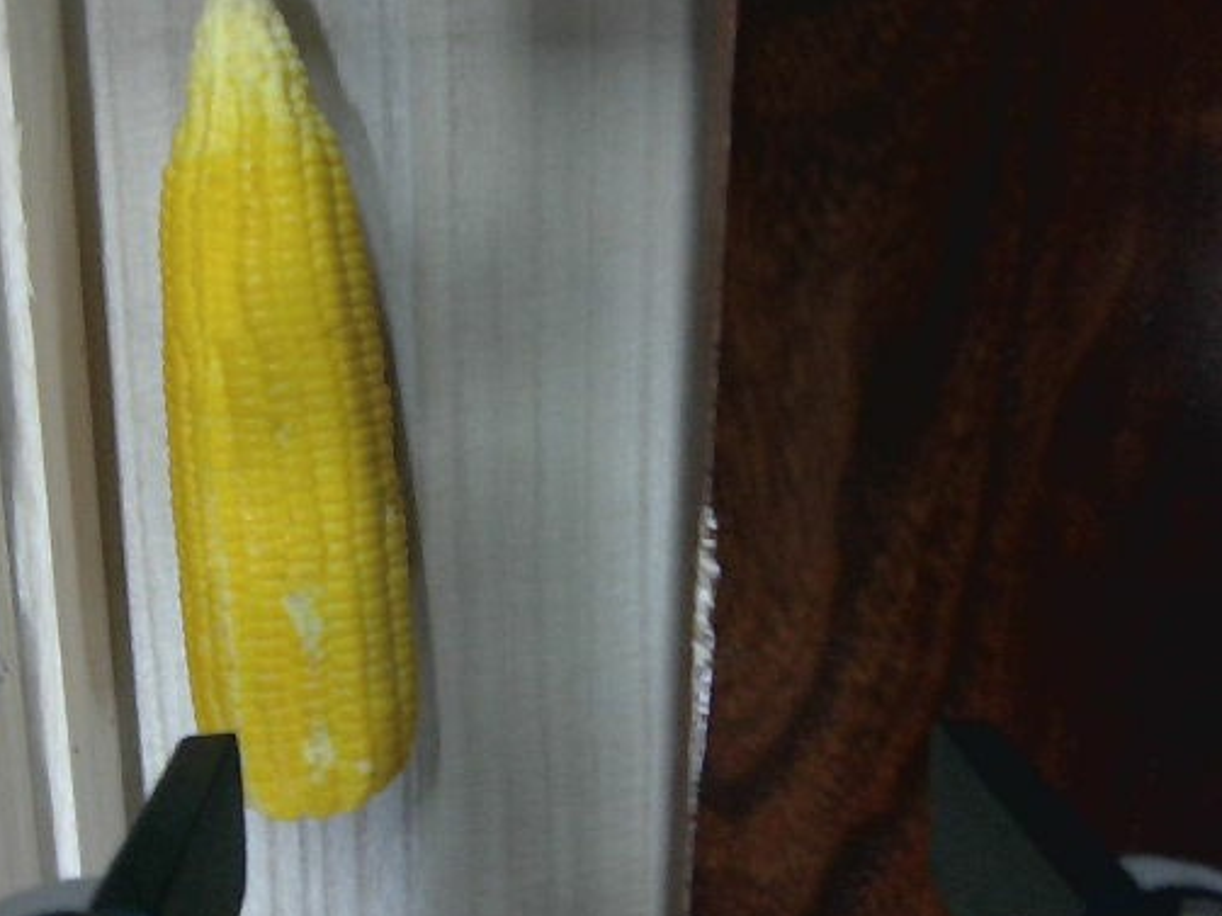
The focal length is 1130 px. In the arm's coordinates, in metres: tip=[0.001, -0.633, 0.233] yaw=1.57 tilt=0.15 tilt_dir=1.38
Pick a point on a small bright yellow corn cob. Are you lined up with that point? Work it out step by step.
Small bright yellow corn cob: pixel (285, 489)
Spot straight below the gripper: (470, 515)
Error right in the image ≈ -0.043 m
Error up in the image ≈ 0.020 m
Image right, in the arm's axes = (cos(yaw), sin(yaw)) = (cos(1.57), sin(1.57)) = (0.001, 1.000)
Image up, in the arm's axes = (-sin(yaw), cos(yaw)) = (-1.000, 0.001)
Move = error right × image right + error up × image up = -0.043 × (0.001, 1.000) + 0.020 × (-1.000, 0.001) = (-0.020, -0.043) m
Target = tip + move = (0.001, -0.633) + (-0.020, -0.043) = (-0.019, -0.676) m
Length of the move = √((-0.020)² + (-0.043)²) = 0.047 m
Lined up (within 0.02 m)? 0.047 ≥ 0.02, so no
